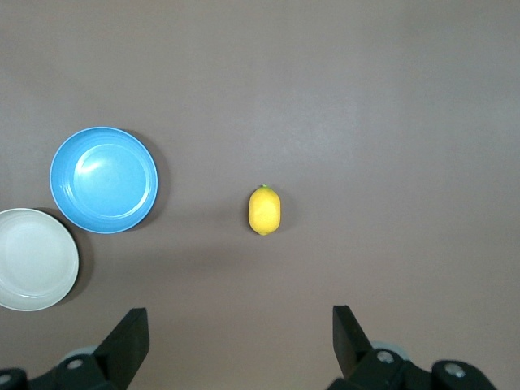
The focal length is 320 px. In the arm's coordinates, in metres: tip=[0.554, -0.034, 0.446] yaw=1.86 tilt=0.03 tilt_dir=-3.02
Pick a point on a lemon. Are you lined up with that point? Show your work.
Lemon: at (264, 201)
Where the gripper would land: (252, 210)
Offset right in the image: about 0.022 m
Offset up in the image: about 0.017 m
Image right, in the arm's axes = (cos(yaw), sin(yaw)) = (cos(1.86), sin(1.86)) = (-0.285, 0.958)
Image up, in the arm's axes = (-sin(yaw), cos(yaw)) = (-0.958, -0.285)
Move = offset right * image right + offset up * image up = 0.022 * (-0.285, 0.958) + 0.017 * (-0.958, -0.285) = (-0.023, 0.016) m
New position = tip + move = (0.554, -0.034) + (-0.023, 0.016) = (0.531, -0.018) m
Length of the move = sqrt((-0.023)^2 + 0.016^2) = 0.028 m
Lined up (within 0.02 m)? 0.028 >= 0.02, so no
